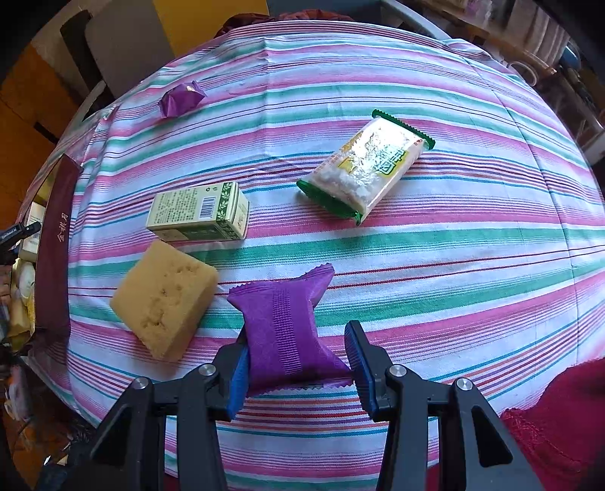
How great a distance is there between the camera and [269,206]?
6.51 inches

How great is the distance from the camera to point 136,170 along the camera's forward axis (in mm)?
197

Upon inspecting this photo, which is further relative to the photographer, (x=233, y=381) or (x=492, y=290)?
(x=492, y=290)

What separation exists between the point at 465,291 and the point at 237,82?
1.038ft

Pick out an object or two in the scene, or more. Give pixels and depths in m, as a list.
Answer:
- striped tablecloth (416, 246): 0.145 m
- yellow sponge (164, 298): 0.125 m
- rice-cracker packet (366, 166): 0.143 m
- green-and-cream carton (199, 211): 0.137 m
- small purple sweet (181, 98): 0.189 m
- purple snack packet (284, 321): 0.093 m

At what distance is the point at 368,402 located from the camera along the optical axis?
0.066 meters

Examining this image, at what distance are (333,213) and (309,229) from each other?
20 millimetres

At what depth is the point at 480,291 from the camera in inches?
5.15

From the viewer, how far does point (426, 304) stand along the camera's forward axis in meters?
0.135

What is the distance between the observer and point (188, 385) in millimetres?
63

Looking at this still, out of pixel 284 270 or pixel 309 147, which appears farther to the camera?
pixel 309 147

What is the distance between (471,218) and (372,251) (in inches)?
3.64

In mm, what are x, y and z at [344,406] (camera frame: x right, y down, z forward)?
(27, 89, 125)

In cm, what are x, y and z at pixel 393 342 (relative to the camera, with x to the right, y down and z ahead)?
(5.7, 4.9, 13.1)

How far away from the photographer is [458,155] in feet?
0.524

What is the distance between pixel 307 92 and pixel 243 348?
23.9 cm

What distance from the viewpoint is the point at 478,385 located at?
0.373 feet

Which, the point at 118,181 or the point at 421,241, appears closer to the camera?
the point at 421,241
